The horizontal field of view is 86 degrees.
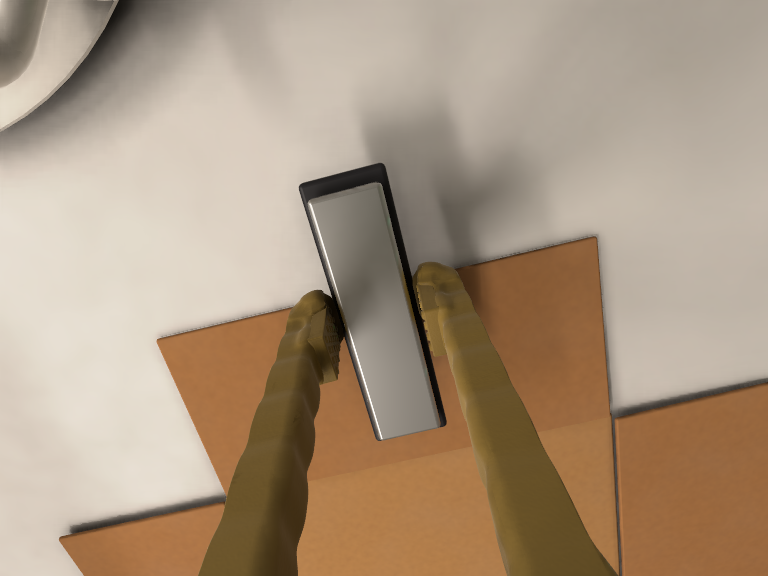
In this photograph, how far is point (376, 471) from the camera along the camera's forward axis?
0.828ft

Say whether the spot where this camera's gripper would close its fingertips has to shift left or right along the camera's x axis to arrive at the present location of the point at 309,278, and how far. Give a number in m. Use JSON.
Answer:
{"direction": "left", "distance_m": 0.036}

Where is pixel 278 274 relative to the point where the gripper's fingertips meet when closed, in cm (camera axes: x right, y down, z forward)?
(-5.1, -1.5, 3.8)

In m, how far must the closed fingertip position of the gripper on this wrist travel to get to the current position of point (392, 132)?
0.081

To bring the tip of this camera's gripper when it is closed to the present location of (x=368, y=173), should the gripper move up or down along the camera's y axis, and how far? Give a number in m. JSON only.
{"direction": "up", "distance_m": 0.050}

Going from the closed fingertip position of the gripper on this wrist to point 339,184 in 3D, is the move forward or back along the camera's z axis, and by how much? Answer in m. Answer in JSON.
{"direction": "back", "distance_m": 0.019}

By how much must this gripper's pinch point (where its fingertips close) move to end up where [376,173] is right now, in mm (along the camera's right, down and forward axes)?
(0, -50, -20)

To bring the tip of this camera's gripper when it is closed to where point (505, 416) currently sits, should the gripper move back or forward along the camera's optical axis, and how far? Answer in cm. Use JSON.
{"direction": "back", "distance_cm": 9.1}

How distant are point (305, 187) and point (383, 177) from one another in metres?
0.029

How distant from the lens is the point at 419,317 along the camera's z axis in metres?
0.172

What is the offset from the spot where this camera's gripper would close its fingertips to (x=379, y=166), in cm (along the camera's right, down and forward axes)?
(0.1, -5.3, -2.0)

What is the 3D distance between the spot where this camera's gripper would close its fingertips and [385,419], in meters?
0.049

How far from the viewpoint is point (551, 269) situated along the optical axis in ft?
0.695

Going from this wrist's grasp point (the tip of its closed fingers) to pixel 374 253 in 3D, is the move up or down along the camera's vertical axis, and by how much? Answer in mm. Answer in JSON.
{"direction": "up", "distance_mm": 21}

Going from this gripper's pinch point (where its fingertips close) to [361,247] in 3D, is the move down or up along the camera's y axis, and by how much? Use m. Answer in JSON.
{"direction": "up", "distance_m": 0.023}

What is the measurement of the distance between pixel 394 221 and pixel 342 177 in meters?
0.026

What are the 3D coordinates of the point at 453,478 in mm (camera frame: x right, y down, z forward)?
(43, 118, 256)

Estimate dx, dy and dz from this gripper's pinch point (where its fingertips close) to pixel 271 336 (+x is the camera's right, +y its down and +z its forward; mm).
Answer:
(-57, 18, 46)

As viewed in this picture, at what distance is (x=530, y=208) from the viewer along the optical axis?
8.03 inches
